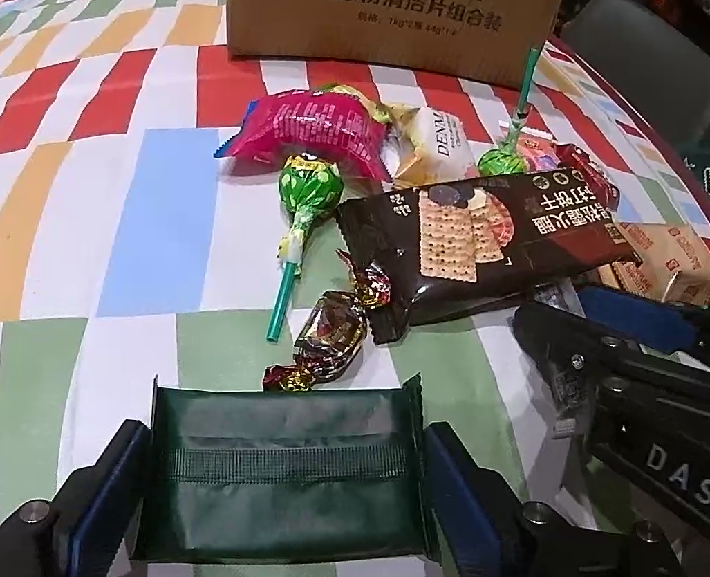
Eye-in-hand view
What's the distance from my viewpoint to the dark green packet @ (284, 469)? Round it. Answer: 0.11 m
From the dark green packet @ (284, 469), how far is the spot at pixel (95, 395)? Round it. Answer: 0.06 m
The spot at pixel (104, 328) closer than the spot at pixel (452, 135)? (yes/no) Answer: yes
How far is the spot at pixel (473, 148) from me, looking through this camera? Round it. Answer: 0.23 m
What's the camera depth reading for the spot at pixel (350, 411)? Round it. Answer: 0.12 m
